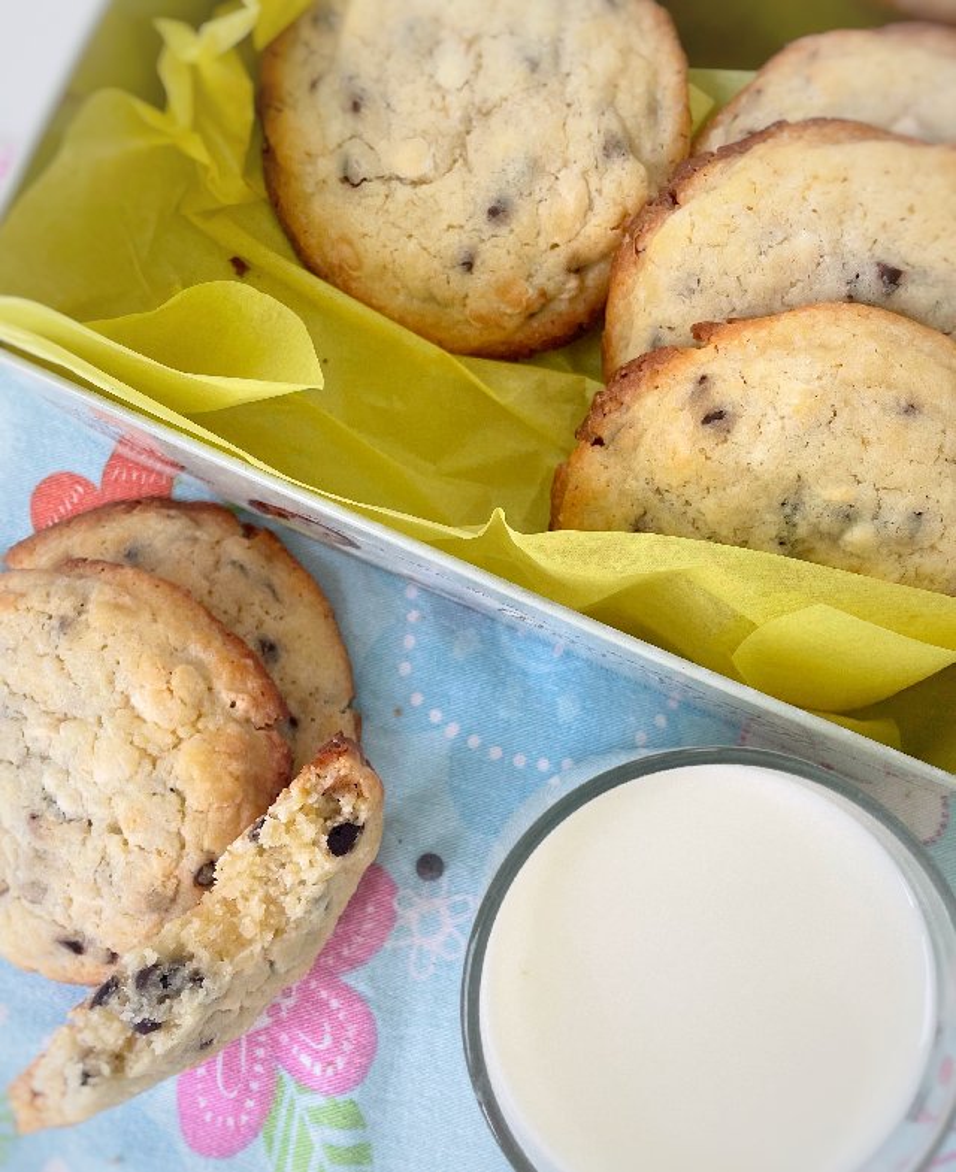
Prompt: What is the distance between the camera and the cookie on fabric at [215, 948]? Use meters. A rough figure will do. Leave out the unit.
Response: 0.30

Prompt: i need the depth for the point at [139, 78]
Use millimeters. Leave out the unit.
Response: 335

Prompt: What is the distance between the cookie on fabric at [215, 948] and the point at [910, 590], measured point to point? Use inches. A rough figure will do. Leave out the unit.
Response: 5

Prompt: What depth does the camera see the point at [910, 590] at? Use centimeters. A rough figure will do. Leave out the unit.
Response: 30

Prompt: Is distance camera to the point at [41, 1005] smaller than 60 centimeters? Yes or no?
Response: yes

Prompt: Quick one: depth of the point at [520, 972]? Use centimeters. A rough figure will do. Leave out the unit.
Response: 31

